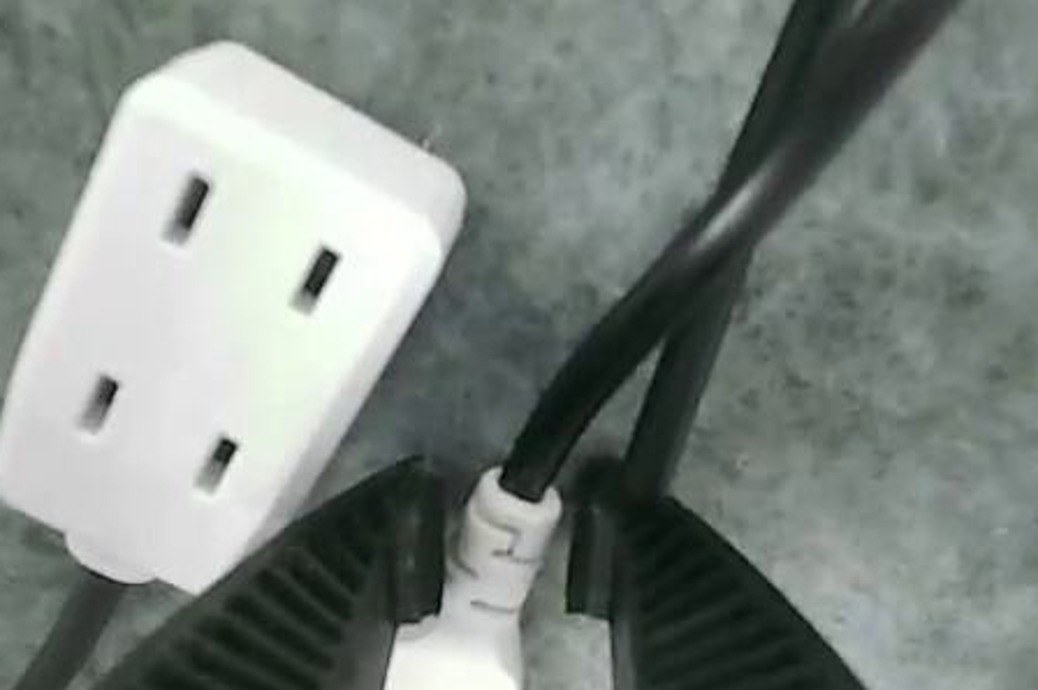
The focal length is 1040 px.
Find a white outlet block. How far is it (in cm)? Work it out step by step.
Position in the image: (232, 311)
Endpoints: (58, 253), (360, 404)
Size in pixels = √((360 − 58)² + (404 − 253)²) = 338 px
Actual size ≈ 2.9 cm
Distance from the camera = focal length × actual size ÷ size in pixels = 1040 × 2.9 ÷ 338 = 8.9 cm
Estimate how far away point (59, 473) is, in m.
0.099
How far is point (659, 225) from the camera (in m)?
0.108
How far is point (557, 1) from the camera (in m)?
0.100
